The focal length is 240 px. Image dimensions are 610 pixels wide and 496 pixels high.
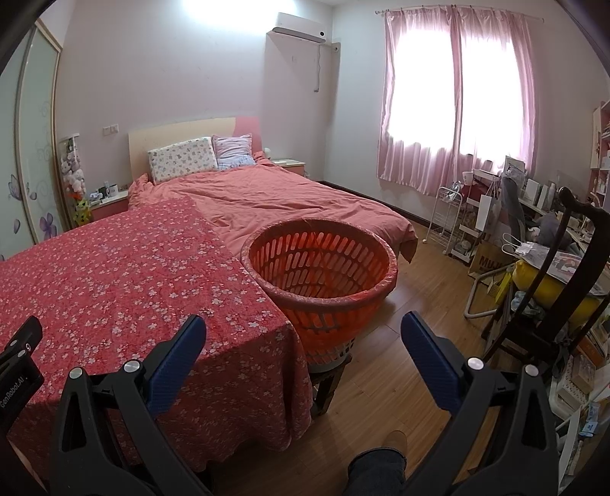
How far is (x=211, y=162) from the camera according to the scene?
6.682 ft

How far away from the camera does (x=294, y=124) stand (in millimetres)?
2726

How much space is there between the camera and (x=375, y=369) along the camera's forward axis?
0.89 m

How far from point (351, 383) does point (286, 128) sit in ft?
9.19

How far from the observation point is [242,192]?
1.54 metres

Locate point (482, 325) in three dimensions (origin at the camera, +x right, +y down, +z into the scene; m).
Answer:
(1.057, 0.456, 1.049)

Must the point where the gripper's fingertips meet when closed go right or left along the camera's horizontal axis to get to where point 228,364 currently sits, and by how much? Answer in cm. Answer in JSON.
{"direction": "left", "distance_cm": 7.9}

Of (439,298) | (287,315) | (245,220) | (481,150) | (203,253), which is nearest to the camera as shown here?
(287,315)

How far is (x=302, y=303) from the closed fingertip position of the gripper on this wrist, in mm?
167

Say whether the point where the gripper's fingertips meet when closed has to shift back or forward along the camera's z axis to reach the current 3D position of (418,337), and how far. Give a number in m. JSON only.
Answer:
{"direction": "back", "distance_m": 0.041}

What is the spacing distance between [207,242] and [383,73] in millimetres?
2869

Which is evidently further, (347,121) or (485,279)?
(347,121)

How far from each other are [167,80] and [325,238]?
7.888 ft

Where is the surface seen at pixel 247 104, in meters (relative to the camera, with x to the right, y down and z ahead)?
(-0.656, -1.623, 2.237)

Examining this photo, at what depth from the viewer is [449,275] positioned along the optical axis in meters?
1.53

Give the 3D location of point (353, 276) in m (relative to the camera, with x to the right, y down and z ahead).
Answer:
(0.107, 0.061, 0.513)

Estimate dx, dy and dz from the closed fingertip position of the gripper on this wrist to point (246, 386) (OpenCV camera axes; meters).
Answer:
(-0.069, 0.123, 0.103)

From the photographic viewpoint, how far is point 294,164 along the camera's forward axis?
259.2cm

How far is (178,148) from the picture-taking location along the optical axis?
183.5 cm

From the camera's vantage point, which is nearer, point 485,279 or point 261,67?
point 485,279

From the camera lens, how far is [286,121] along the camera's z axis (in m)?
2.63

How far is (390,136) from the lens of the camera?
2.30 m

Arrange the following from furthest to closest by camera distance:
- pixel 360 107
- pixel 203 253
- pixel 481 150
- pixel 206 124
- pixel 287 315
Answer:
pixel 360 107 → pixel 206 124 → pixel 481 150 → pixel 203 253 → pixel 287 315

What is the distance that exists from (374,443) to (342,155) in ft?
10.18

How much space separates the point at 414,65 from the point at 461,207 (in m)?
1.60

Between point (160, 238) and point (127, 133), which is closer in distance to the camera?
point (160, 238)

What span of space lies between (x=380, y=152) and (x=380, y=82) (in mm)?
906
